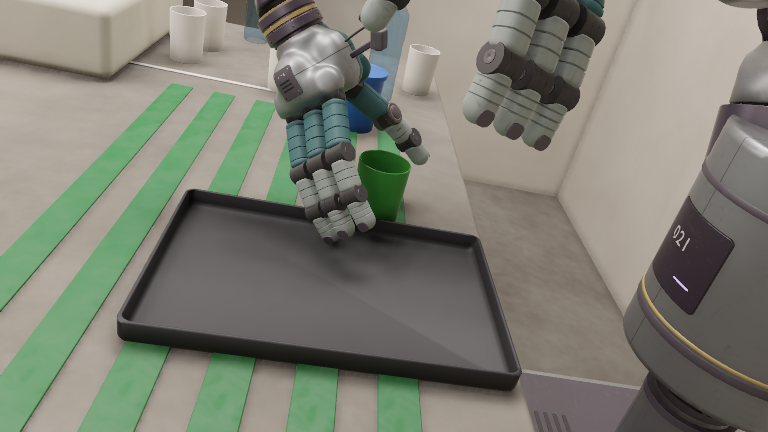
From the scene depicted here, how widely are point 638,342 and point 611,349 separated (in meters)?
1.103

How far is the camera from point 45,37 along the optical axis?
1079 millimetres

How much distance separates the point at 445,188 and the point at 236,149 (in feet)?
1.203

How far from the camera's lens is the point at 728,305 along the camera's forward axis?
0.869 meters

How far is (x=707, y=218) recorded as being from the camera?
0.897 m

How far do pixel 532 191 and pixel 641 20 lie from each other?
3.103 feet

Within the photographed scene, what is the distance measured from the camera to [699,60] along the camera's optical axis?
204.4 centimetres

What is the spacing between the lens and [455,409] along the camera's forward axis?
1.967ft

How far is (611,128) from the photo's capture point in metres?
2.598

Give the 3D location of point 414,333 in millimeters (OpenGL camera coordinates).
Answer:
(35, -136, -680)

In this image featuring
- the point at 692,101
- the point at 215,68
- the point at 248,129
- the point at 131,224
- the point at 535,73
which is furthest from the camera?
the point at 692,101

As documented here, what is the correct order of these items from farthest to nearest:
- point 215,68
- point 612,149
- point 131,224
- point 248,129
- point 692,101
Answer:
point 612,149
point 692,101
point 215,68
point 248,129
point 131,224

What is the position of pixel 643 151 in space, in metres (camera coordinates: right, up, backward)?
(1.016, 0.253, -2.300)

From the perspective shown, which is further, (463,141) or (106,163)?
(463,141)

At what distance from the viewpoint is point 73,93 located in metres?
1.052

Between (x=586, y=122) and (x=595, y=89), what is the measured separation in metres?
0.165

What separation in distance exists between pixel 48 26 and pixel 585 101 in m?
2.344

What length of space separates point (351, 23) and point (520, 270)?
51.20 inches

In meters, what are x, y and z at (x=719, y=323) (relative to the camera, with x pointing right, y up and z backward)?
(0.504, -0.162, -0.883)

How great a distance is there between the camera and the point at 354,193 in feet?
2.377

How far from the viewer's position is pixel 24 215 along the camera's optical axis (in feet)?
2.370

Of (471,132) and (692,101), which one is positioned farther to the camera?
(471,132)

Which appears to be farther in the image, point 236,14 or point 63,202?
point 236,14
